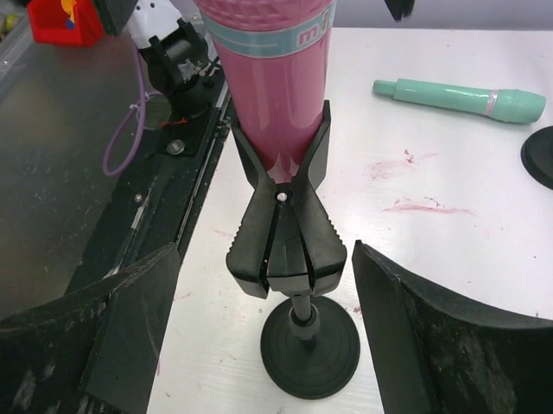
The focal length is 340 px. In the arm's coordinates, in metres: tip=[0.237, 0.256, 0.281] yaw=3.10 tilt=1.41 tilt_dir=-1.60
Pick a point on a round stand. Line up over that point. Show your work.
Round stand: at (312, 370)
Where the gripper would land: (264, 253)
Error right in the image ≈ 0.017 m
Error up in the image ≈ -0.024 m
Image right, in the arm's axes = (cos(yaw), sin(yaw)) = (cos(3.10), sin(3.10)) = (-0.999, 0.042)
Image up, in the arm's axes = (-sin(yaw), cos(yaw)) = (-0.042, -0.999)
Move = error right · image right + error up · image up = 0.017 · (-0.999, 0.042) + (-0.024) · (-0.042, -0.999) = (-0.016, 0.025) m
Target = tip + move = (0.237, 0.256) + (-0.016, 0.025) = (0.221, 0.281) m
Length of the move = √((-0.016)² + 0.025²) = 0.030 m
Already lined up (within 0.02 m)? 0.030 ≥ 0.02, so no
